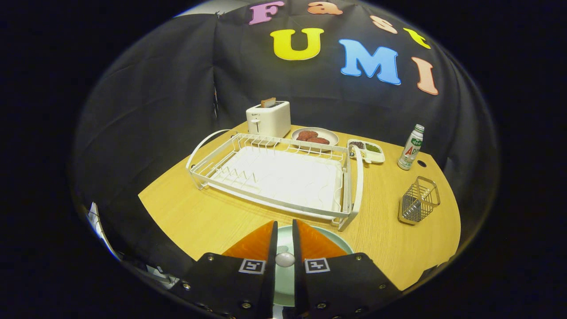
Query: Depth ordering question: the spot at x=342, y=106 in front of the spot at x=214, y=238 relative to the camera? (Y/N)
Result: N
Query: So how far away from us is the spot at x=322, y=171 in this picture? I need it in cm.
Result: 43.0 centimeters
Query: Which is farther out, the spot at x=385, y=165 or the spot at x=174, y=188?
Result: the spot at x=385, y=165
Query: The spot at x=369, y=187 and the spot at x=219, y=243: which of them is farther from the lens?
Result: the spot at x=369, y=187
Query: what is distance between the spot at x=385, y=165 and the spot at x=219, y=243
I need it in cm.
Result: 58.3 centimeters
